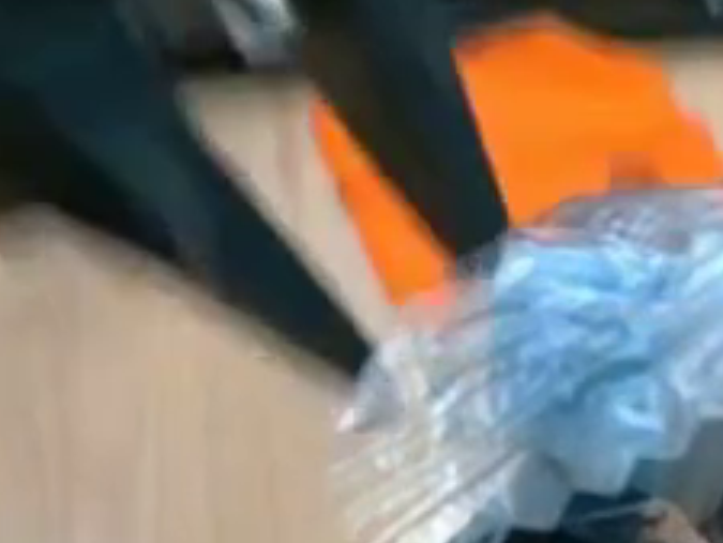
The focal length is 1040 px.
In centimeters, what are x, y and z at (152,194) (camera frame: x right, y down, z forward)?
(-3.0, -1.2, 16.4)

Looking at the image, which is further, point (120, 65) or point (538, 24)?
point (538, 24)

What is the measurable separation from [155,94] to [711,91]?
1.578ft

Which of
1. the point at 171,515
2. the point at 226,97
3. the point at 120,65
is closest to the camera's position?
the point at 120,65

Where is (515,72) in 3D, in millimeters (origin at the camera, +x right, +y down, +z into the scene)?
(86, -111, 569)

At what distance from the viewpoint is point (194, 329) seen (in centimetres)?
45.9

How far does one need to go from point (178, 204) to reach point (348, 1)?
0.047m

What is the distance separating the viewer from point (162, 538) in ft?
1.279

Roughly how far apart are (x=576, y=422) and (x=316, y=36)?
5.42 inches

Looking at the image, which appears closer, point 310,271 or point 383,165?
point 310,271

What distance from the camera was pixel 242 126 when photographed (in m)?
0.557

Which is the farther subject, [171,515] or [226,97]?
[226,97]

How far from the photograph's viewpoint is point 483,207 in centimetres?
17.2

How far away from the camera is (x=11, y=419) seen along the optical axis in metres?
0.429

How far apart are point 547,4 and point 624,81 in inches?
3.21

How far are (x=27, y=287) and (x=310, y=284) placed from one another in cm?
34.0

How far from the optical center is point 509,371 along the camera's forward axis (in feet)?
0.282

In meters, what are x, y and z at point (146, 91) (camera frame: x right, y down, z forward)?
(-0.031, -0.027, 0.163)

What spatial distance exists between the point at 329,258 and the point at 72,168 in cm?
31.4

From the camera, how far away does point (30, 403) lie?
1.426 ft

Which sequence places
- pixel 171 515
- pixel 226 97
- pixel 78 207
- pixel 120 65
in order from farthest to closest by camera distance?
pixel 226 97 > pixel 171 515 > pixel 78 207 > pixel 120 65

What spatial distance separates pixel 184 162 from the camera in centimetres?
16.5

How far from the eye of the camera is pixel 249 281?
16.3cm
